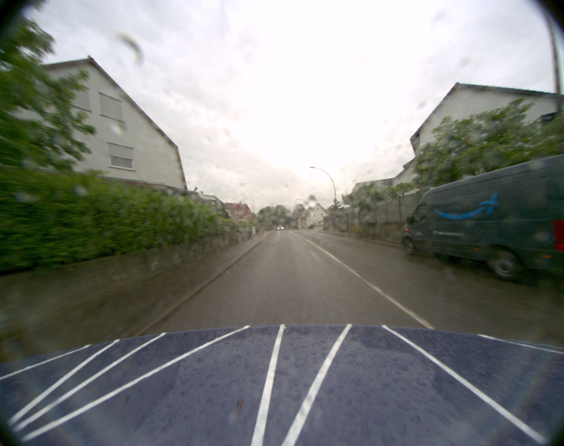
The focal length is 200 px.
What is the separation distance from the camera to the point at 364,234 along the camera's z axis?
64.9 ft

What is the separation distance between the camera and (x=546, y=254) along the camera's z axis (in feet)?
12.5

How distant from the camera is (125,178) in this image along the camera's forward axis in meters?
11.5

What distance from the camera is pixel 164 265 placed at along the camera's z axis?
20.8 feet

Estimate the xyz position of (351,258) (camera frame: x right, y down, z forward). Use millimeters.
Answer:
(3076, 1473, 8867)

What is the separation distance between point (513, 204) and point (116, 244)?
28.6ft

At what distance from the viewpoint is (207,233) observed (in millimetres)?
9460

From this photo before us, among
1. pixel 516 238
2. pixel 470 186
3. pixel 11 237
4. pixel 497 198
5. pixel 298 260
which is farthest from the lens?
pixel 298 260

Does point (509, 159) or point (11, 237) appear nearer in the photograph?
point (11, 237)

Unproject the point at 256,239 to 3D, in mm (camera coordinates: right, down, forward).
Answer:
(-3011, 1578, 22581)

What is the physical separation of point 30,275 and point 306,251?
32.4 feet

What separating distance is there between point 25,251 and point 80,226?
791 millimetres

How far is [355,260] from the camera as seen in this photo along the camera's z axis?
8428 mm

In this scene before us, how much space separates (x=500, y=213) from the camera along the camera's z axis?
4606 mm

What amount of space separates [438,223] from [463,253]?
1.18 m

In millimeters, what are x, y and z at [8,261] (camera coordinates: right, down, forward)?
(-3721, 491, 2686)

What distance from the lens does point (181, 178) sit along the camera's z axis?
1437 centimetres

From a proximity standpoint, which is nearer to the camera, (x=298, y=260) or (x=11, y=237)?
(x=11, y=237)

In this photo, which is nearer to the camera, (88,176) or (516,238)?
(516,238)

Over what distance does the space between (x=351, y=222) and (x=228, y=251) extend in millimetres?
17181

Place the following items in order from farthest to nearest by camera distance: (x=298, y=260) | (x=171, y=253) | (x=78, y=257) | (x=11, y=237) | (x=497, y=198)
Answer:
1. (x=298, y=260)
2. (x=171, y=253)
3. (x=497, y=198)
4. (x=78, y=257)
5. (x=11, y=237)

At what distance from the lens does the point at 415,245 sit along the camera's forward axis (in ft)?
25.8

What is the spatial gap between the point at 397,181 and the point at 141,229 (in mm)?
24779
